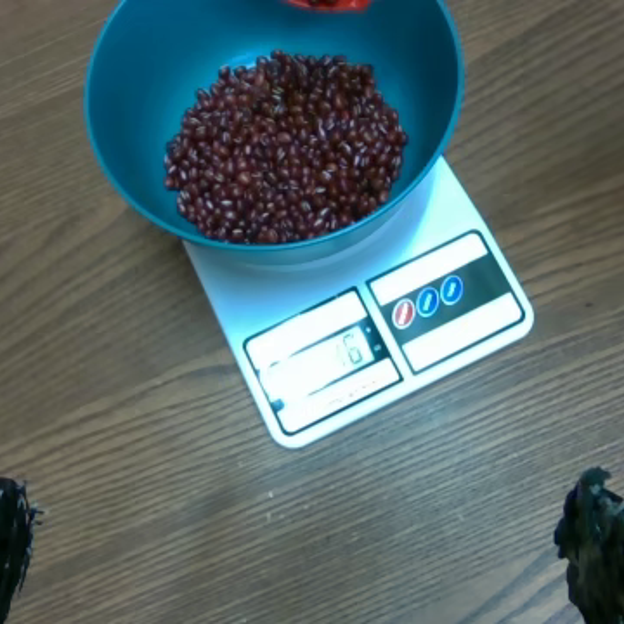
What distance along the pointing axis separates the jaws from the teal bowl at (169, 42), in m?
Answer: 0.249 m
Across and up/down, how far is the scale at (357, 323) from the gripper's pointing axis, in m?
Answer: right: 0.029 m; down: 0.063 m
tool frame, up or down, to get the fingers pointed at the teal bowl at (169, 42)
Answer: up
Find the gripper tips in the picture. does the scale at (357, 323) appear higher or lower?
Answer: higher
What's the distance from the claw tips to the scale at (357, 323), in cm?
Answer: 20.6 cm
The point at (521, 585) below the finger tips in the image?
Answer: yes
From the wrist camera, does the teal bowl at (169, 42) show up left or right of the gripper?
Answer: left
